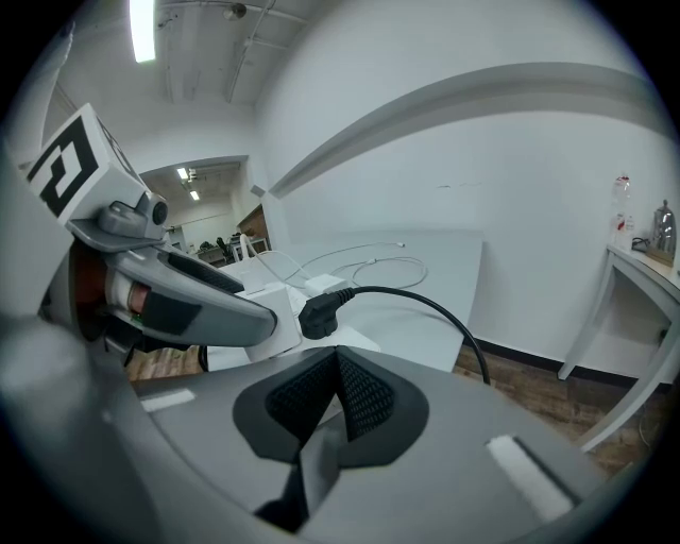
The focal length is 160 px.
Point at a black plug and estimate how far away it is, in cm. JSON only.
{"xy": [317, 318], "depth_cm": 13.9}
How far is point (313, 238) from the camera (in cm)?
190.7
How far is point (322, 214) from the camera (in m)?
1.63
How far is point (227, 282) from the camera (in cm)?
12.1
